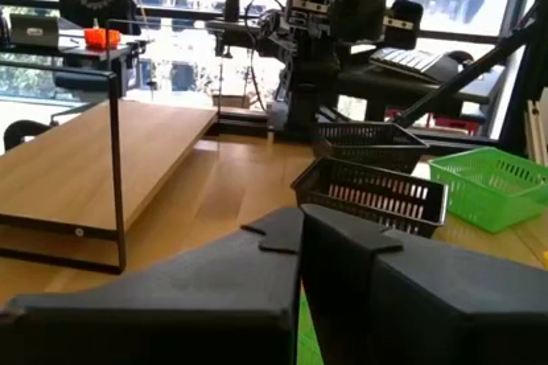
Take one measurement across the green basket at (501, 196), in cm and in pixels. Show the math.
Physical size ≈ 16.3 cm
Opposite edges: (430, 168), (545, 208)
Size in the image = √((545 - 430)² + (208 - 168)²) = 122 px
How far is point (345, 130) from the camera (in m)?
0.704
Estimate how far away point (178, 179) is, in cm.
57.6
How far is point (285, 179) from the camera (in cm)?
60.5
